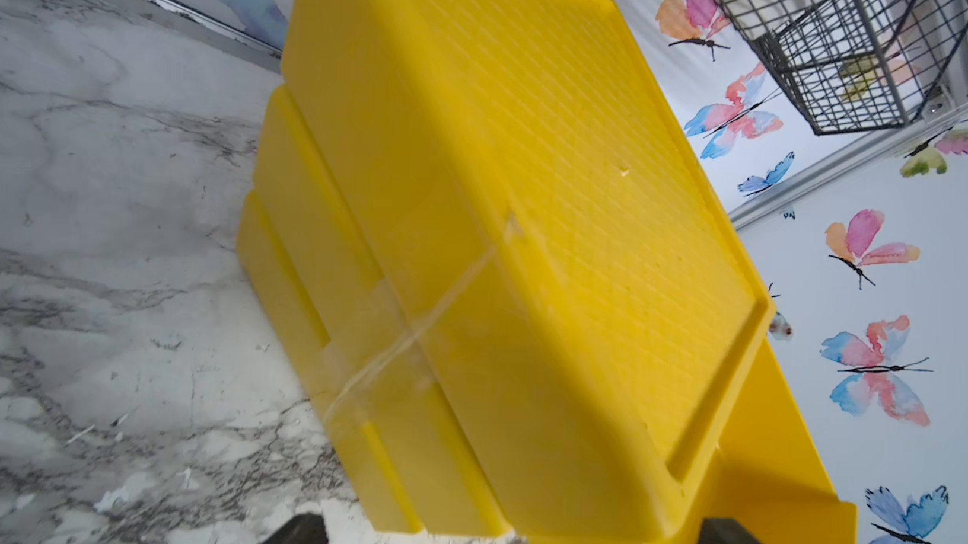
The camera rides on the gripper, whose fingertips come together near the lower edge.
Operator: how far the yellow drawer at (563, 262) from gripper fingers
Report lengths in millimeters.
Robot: 73 millimeters
